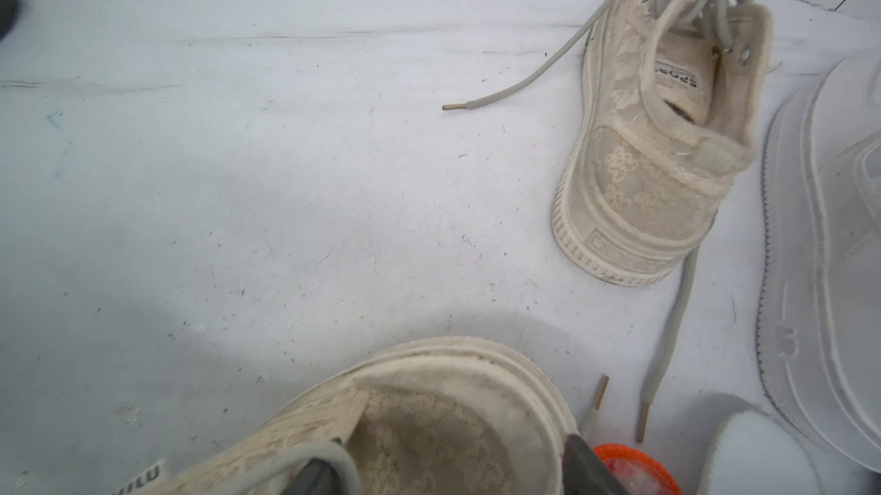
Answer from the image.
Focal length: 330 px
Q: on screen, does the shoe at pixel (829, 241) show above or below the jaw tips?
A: above
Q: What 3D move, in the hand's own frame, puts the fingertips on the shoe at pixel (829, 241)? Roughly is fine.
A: 19 cm right; 2 cm up; 10 cm forward
